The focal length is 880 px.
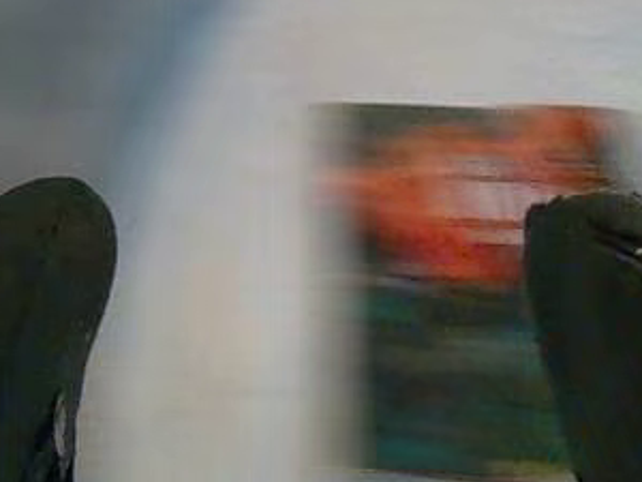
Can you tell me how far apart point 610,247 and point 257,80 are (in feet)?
1.25

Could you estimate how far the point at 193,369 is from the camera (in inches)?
12.77

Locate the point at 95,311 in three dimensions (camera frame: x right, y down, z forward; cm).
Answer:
(-2.4, 0.8, 9.3)

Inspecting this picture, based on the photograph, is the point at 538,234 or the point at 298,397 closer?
the point at 538,234

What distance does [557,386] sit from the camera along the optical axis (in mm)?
95

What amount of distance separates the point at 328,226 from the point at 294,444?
0.336 feet

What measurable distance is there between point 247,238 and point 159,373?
0.07m

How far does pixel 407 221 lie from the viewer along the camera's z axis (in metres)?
0.39

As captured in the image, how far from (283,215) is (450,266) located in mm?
73

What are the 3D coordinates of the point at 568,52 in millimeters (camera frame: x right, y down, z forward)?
(143, -109, 513)

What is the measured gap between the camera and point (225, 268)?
0.36m

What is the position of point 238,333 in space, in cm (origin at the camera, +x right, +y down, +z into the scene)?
(-3.2, 3.5, 33.7)

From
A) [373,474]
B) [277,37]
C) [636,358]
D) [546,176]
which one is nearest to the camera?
[636,358]

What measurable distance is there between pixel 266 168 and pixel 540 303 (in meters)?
0.31

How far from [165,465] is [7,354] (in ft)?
0.81

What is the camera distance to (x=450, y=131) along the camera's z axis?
0.43m

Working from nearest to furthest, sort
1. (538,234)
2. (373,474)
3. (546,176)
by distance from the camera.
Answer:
(538,234) → (373,474) → (546,176)

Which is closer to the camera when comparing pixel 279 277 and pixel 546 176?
pixel 279 277

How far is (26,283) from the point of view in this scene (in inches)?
2.88

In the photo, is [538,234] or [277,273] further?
[277,273]

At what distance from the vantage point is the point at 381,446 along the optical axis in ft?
1.04

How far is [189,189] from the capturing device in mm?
386

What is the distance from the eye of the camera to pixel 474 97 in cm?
46.6
